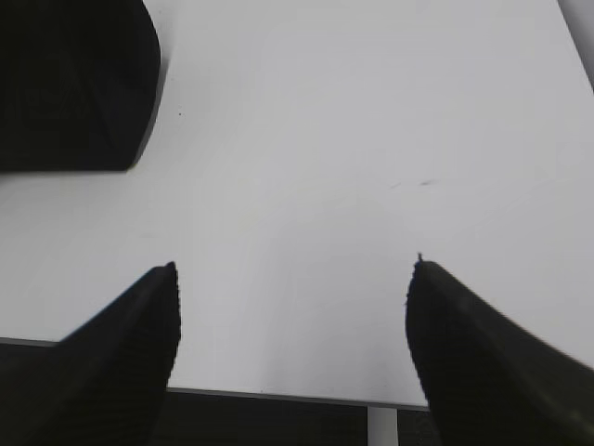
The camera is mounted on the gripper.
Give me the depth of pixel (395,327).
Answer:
The camera is 12.3in from pixel (395,327).
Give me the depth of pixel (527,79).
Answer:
The camera is 16.8in from pixel (527,79).
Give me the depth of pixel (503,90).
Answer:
The camera is 16.5in from pixel (503,90).
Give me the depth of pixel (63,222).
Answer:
The camera is 14.4in from pixel (63,222).
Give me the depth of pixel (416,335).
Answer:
The camera is 4.5in from pixel (416,335).
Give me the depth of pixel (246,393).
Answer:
The camera is 11.7in from pixel (246,393).
